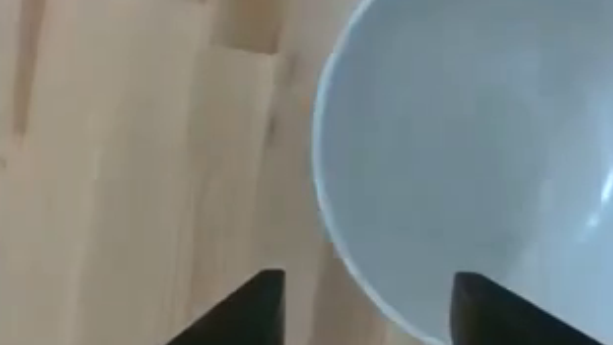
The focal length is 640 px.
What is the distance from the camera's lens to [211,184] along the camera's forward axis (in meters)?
0.365

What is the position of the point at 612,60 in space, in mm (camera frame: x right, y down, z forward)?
(116, -42, 239)

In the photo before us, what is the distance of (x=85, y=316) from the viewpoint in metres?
0.365

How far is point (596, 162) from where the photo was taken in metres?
0.261

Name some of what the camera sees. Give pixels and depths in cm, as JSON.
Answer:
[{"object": "white bowl", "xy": [543, 129], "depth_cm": 26.9}]

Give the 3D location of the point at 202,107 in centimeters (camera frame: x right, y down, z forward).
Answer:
(-5.9, -3.7, 36.5)

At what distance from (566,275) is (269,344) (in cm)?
20.5

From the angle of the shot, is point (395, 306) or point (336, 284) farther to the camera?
point (336, 284)

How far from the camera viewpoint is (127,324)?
1.197 feet

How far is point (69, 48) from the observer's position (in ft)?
1.194

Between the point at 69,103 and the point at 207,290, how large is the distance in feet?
0.431

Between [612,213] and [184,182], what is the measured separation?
22.3cm

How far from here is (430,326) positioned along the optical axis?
21.1cm

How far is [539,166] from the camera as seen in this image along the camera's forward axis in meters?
0.270

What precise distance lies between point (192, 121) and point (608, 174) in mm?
218

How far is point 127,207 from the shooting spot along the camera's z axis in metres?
0.365

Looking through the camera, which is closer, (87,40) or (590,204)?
(590,204)

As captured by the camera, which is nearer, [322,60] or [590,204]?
[590,204]
